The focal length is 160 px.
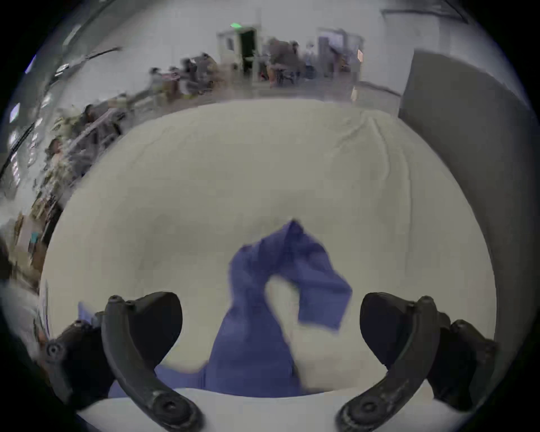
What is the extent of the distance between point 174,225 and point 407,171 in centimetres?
59.2

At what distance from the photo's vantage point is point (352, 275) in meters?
0.204

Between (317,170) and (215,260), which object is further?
(317,170)

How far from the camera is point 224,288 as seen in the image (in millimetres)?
206

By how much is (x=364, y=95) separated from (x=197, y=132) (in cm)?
464.6

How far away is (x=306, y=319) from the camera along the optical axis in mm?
176

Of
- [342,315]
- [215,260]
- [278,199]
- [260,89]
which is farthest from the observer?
[260,89]

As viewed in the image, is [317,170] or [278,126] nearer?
[317,170]

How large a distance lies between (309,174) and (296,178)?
32mm

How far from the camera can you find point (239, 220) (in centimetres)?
27.0

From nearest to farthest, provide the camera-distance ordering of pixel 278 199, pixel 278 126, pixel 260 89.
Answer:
pixel 278 199
pixel 278 126
pixel 260 89

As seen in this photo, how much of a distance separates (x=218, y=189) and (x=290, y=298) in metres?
0.243

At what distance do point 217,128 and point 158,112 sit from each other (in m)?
4.131

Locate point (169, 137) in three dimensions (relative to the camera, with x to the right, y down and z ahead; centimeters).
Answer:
(-41.1, -32.3, 51.7)

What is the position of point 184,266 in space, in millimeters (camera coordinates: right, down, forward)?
(-136, 80, 226)

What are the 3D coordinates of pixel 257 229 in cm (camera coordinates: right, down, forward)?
(-2.0, 2.2, 25.8)

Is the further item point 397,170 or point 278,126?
point 278,126

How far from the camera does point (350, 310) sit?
0.577 ft

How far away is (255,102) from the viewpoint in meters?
0.681

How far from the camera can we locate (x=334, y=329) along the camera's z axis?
16.4cm

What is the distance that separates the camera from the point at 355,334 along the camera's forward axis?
6.11 inches

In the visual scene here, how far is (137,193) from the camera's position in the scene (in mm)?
335

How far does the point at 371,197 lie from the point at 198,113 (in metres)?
0.843
